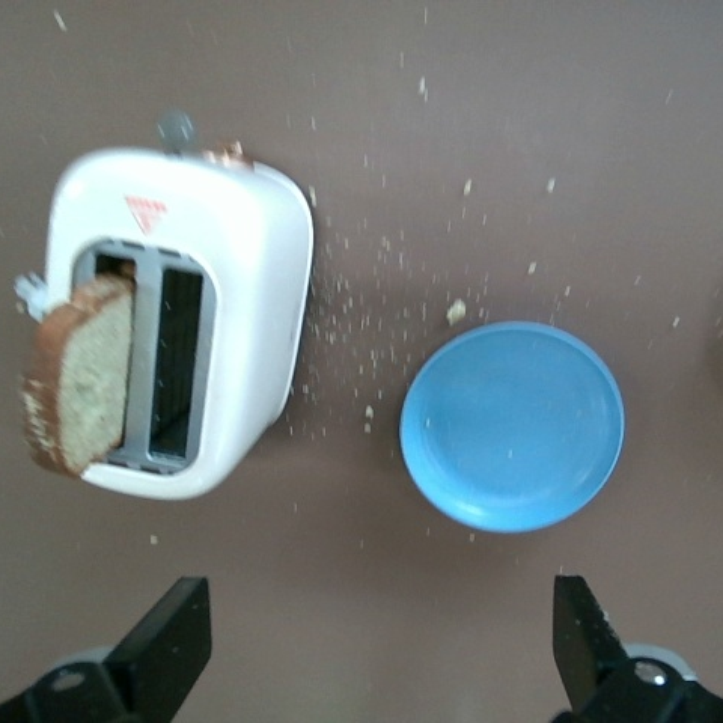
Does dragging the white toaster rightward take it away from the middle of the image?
no
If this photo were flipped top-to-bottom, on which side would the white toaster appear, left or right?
left
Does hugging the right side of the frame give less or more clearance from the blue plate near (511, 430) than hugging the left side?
less
